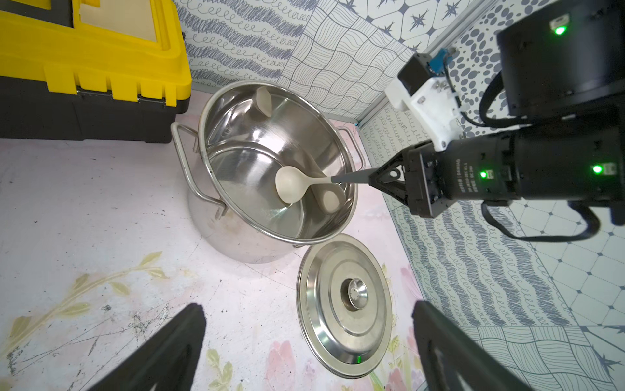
What is the distance between the camera and the flat steel lid at column 345, row 305? Reply in plain English.
I'd estimate 45.7 cm.
How far from the camera would you say point column 335, row 224 is? Reply in plain English.
35.7 cm.
Which one is deeper in the image, point column 451, row 220 or point column 74, row 43? Reply in plain English.
Point column 451, row 220 is further away.
Point column 213, row 286 is how far from the camera? Reply in plain English.
That's 35.6 cm.
Is point column 310, row 82 nearer the camera than point column 158, row 169 is?
no
What depth would a depth sensor at the camera report for point column 77, row 141? Reply in plain English.
It's about 33.6 cm away.
